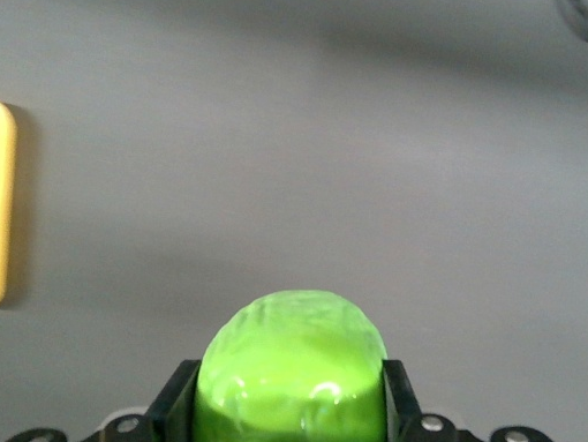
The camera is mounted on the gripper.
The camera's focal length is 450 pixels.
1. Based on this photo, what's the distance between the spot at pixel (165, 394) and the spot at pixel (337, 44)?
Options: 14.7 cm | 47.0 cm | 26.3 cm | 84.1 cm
47.0 cm
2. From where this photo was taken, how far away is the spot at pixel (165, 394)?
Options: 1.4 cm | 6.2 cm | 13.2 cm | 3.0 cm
13.2 cm
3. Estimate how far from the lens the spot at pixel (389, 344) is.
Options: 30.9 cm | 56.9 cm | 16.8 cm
56.9 cm
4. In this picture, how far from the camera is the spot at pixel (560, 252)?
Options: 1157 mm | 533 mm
533 mm
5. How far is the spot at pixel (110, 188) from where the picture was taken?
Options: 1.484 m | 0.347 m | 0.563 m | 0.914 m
0.563 m
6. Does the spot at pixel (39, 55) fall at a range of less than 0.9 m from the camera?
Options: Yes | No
Yes
